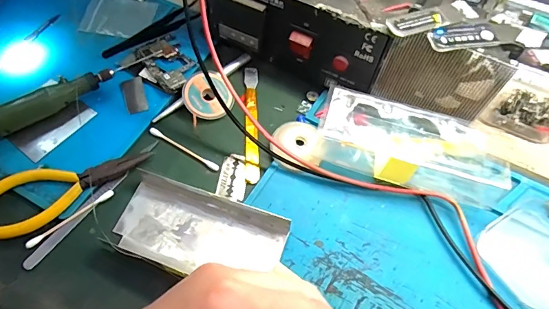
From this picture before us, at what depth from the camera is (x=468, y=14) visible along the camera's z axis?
0.974 ft

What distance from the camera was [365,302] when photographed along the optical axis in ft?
0.883

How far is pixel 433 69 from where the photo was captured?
303 millimetres

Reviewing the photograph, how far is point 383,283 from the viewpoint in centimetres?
27.6

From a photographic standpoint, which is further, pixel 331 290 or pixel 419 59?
pixel 419 59

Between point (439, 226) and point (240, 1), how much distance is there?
233 mm

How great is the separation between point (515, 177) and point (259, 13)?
237 millimetres

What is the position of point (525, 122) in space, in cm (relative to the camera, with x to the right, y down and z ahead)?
(20.7, -2.7, 35.2)

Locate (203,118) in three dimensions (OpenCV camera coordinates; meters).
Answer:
(-0.062, -0.031, 0.336)

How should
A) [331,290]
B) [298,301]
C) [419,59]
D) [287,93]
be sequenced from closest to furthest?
[298,301]
[331,290]
[419,59]
[287,93]

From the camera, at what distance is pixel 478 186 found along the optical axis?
0.317 metres

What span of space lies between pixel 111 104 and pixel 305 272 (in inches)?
8.72

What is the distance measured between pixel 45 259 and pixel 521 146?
38.5 cm

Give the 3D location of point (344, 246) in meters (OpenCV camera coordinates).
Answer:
(0.049, 0.066, 0.289)

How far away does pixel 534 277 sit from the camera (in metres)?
0.285

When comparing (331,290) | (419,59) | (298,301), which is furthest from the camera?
(419,59)

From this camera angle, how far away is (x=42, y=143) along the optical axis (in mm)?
316

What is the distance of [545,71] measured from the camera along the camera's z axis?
39.1 cm

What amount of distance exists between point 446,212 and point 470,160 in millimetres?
43

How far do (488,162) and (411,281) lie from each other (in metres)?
0.101

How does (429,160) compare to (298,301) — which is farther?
(429,160)

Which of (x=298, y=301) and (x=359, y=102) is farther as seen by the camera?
(x=359, y=102)

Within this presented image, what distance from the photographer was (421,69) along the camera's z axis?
12.07 inches
